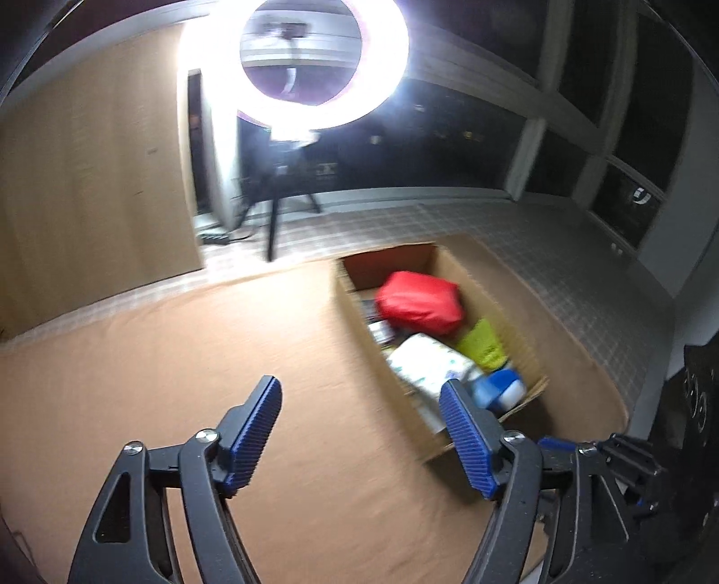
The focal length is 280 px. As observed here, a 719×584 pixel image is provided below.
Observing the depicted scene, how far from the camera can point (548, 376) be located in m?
0.331

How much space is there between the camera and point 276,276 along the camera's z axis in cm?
40.3

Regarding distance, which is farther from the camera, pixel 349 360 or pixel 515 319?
pixel 515 319

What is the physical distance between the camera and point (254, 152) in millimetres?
410

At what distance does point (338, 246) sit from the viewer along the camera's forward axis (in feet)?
1.581

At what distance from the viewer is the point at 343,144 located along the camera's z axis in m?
0.525

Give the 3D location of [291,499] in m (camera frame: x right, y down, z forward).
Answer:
(-0.064, 0.178, 0.204)

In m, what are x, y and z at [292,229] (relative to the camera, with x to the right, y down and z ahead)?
(-0.133, -0.149, 0.506)

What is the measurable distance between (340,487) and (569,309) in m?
0.530

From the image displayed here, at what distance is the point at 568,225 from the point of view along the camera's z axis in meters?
0.816

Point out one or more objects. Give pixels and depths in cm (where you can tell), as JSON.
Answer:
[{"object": "blue lid", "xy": [499, 391], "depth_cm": 26.4}, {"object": "yellow-green shuttlecock", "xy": [483, 344], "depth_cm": 30.7}, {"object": "white printed packet", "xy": [427, 364], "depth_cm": 26.1}, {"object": "bright ring light", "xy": [297, 59]}, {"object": "cardboard box", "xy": [387, 265], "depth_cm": 39.2}, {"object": "red pouch", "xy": [420, 301], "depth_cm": 30.3}]

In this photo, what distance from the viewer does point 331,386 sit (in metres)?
0.295

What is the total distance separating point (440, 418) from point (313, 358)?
0.518ft

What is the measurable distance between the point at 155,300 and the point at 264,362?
218 millimetres

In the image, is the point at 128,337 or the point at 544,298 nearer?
the point at 128,337

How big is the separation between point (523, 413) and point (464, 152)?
69.5cm

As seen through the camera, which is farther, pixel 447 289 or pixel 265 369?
pixel 447 289

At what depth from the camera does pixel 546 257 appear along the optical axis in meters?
0.584
